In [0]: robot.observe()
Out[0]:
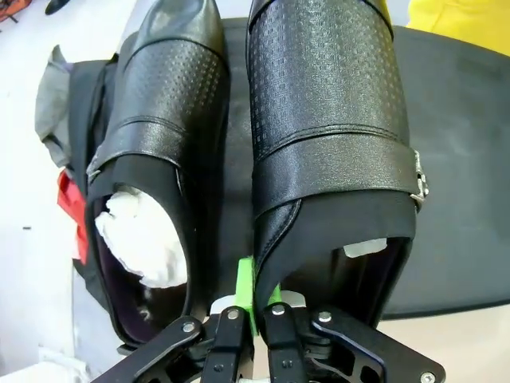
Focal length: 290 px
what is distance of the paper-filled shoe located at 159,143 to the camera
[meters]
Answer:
It's about 0.139 m away.
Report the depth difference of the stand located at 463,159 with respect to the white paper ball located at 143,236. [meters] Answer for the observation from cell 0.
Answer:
0.036 m, approximately.
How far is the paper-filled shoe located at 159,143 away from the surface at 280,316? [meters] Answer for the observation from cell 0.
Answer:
The distance is about 0.099 m.
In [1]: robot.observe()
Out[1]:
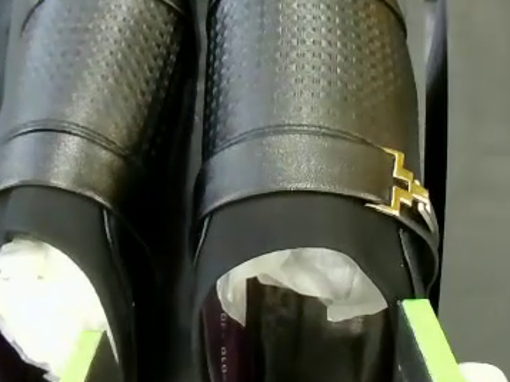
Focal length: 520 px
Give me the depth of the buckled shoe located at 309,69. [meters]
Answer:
Close to 0.169 m.
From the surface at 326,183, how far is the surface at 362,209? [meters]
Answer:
They're about 0.013 m apart.
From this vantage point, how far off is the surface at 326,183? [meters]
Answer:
The depth is 0.150 m.
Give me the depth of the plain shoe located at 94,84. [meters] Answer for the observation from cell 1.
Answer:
It's roughly 0.176 m from the lens.
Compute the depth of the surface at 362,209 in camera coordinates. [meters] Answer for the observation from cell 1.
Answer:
The surface at 362,209 sits about 0.150 m away.
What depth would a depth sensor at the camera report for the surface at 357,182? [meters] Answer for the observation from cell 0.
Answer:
Around 0.093 m.
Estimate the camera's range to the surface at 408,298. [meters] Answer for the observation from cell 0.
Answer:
Maybe 0.219 m.
